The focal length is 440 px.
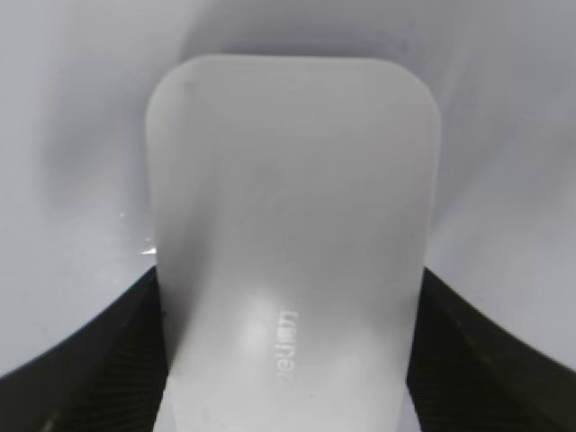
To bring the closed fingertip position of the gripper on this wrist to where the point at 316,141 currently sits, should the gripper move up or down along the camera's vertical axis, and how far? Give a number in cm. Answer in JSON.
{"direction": "up", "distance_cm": 3.8}

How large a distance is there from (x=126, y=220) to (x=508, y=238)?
124mm

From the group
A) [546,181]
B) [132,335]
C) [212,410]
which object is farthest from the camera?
[546,181]

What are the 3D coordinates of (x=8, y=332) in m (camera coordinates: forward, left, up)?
(0.153, 0.097, -0.046)

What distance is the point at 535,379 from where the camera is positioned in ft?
0.224

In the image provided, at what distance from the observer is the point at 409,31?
0.392ft

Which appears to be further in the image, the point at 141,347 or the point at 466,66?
the point at 466,66

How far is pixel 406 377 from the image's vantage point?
0.359 ft

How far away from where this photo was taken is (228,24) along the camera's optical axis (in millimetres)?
117

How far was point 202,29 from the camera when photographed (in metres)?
0.117

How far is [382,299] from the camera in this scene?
0.105 metres

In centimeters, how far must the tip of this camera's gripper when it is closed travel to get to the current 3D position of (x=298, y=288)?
1.8

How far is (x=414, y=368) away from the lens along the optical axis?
0.342 feet

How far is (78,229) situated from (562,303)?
0.546 feet

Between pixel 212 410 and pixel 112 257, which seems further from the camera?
pixel 112 257

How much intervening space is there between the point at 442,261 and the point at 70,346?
0.114 metres

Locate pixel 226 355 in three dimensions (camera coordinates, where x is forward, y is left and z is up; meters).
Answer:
(0.110, 0.016, -0.039)

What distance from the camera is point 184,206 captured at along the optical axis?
99mm

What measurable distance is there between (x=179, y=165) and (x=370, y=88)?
0.043 meters

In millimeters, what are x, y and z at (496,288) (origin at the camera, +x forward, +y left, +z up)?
(154, -71, -31)

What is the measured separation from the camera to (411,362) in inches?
4.17

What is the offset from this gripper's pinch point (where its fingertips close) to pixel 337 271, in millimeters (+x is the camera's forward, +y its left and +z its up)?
(-19, -12, 9)

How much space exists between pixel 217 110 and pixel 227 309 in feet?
0.154

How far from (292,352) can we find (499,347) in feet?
0.162

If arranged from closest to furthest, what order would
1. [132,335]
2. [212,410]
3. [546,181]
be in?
[132,335]
[212,410]
[546,181]

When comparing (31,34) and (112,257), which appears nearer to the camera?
(31,34)

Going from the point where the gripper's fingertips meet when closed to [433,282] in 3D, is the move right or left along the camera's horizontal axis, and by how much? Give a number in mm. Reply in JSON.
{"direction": "right", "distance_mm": 34}
